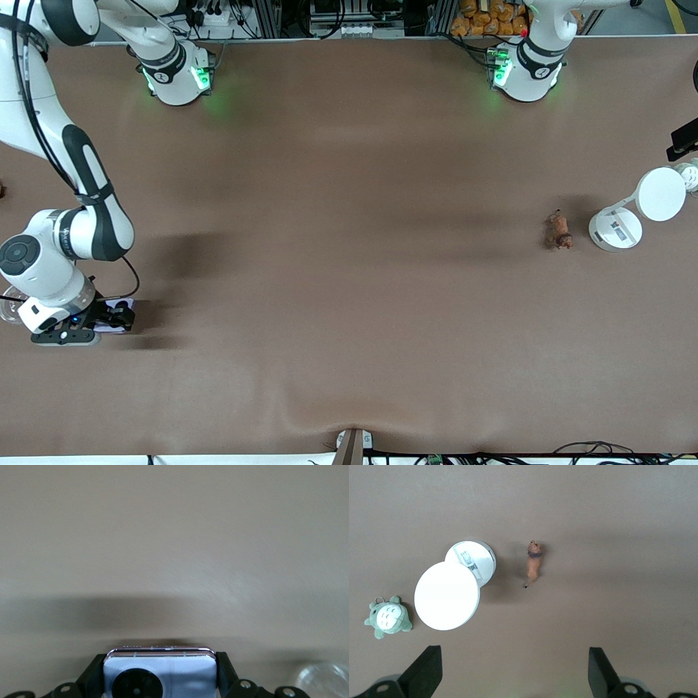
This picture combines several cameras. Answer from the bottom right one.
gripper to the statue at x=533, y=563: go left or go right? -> Looks like right.
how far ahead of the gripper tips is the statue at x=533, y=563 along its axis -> That'd be 40.3 cm.
